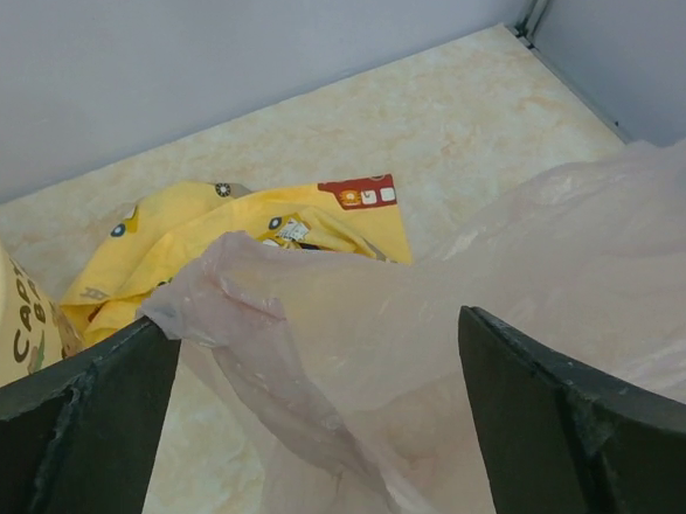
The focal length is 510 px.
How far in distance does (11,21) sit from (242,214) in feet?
0.929

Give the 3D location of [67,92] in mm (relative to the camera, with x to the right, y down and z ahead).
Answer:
(-298, -177, 525)

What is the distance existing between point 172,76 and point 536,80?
1.742ft

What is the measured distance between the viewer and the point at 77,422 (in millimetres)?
84

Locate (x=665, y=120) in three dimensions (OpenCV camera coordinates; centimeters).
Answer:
(46.2, -19.5, 73.9)

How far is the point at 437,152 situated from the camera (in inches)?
27.00

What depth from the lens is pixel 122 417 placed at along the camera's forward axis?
4.07 inches

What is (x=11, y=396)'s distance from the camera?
0.259 ft

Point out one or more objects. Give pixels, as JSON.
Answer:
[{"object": "bag", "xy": [632, 242]}]

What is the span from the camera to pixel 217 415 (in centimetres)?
50.1

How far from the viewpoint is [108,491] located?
9.7 centimetres

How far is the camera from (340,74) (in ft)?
2.392

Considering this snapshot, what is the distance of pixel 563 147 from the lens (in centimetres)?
71.1

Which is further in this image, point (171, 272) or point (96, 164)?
point (96, 164)

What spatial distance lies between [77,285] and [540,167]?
59.2 cm

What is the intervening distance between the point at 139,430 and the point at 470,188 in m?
0.601

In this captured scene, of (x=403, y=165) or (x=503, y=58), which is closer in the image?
(x=403, y=165)

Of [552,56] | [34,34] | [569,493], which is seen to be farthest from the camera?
[552,56]
